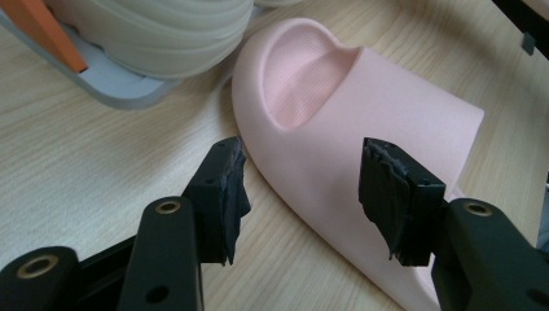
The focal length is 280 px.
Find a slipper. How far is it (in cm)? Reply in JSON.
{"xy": [303, 77], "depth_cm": 18.6}
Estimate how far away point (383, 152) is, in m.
0.092
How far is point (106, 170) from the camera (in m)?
0.142
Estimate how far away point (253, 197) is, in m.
0.167
